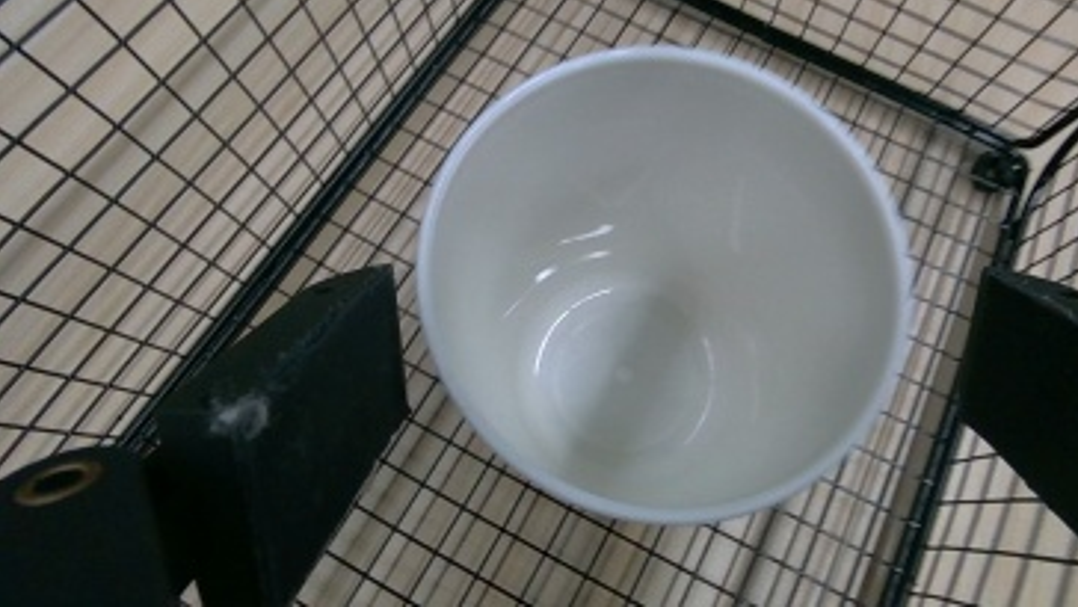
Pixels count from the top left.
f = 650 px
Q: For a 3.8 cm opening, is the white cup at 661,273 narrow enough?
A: nope
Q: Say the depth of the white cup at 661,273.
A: approximately 181 mm
